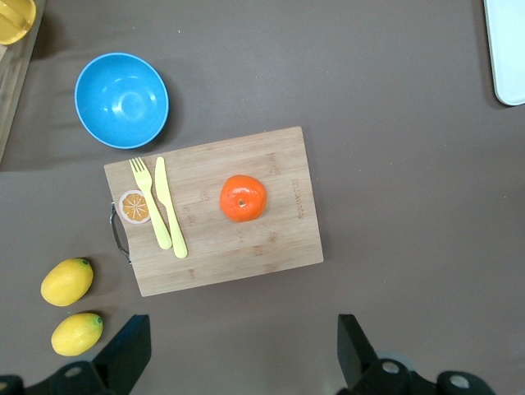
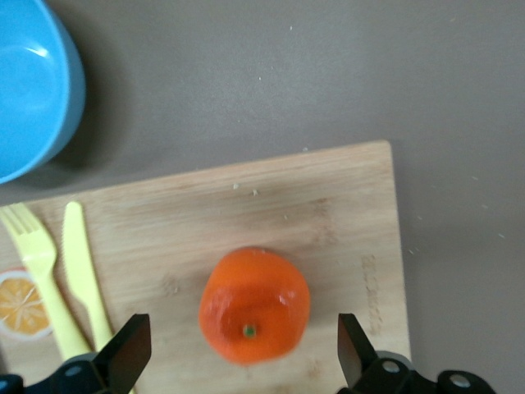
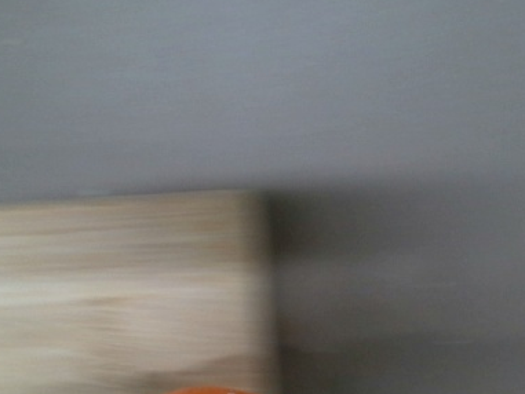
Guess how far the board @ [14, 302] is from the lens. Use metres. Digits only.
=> 0.188
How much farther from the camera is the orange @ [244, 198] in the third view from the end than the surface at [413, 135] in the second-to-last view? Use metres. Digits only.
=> 0.235
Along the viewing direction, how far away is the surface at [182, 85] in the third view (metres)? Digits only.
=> 0.194
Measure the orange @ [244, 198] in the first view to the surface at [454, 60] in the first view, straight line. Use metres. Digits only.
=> 0.417
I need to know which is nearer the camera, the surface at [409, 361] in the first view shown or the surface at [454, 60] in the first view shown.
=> surface at [454, 60] in the first view shown
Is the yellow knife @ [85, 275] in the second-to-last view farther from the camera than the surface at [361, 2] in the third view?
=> Yes.
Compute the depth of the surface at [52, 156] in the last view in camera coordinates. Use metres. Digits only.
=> 0.196
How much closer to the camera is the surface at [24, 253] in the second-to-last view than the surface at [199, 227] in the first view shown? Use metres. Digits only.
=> 0.308
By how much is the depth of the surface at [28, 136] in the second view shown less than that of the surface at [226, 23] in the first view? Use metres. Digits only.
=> 0.277
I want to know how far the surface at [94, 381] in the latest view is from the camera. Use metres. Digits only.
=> 0.192
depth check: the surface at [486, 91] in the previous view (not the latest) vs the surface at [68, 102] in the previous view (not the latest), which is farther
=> surface at [486, 91] in the previous view (not the latest)
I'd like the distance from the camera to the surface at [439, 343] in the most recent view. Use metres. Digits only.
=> 0.206
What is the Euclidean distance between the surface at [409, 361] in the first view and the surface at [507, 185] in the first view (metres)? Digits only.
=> 0.376
